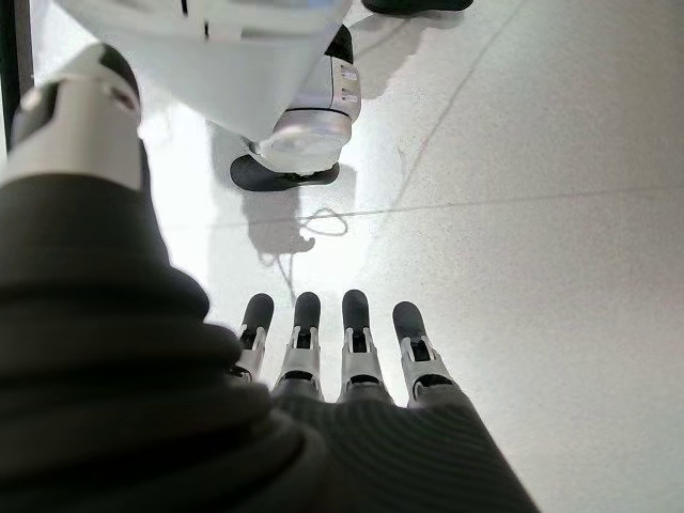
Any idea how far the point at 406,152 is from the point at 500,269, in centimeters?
Approximately 26.2 centimeters.

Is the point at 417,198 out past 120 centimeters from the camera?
no

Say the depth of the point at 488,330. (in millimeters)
Around 559 millimeters.

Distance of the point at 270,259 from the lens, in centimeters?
It's about 53.8 centimeters away.

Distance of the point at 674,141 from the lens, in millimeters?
Close to 561 millimeters.

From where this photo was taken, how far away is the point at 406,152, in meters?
0.539 meters or so.

